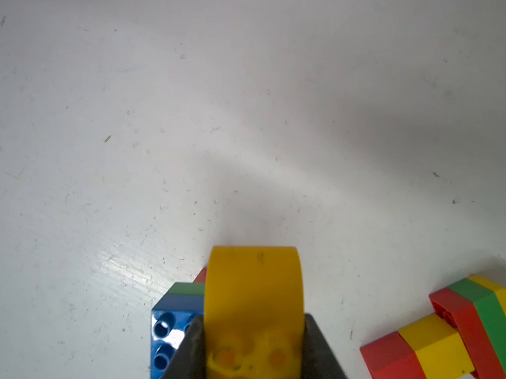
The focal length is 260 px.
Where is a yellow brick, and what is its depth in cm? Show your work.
Pixel: (435, 341)
Endpoints: (419, 360), (460, 336)
Size in pixels = √((460 - 419)² + (360 - 336)²) = 48 px
True size ≈ 3.8 cm
Depth = focal length × true size / size in pixels = 260 × 3.8 / 48 = 20.6 cm
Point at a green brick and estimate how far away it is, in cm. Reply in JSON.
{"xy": [474, 292], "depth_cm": 22.3}
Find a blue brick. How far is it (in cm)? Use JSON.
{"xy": [176, 308], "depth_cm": 14.2}
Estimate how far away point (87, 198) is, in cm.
26.2
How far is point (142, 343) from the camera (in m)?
0.258
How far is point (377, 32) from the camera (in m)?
0.250
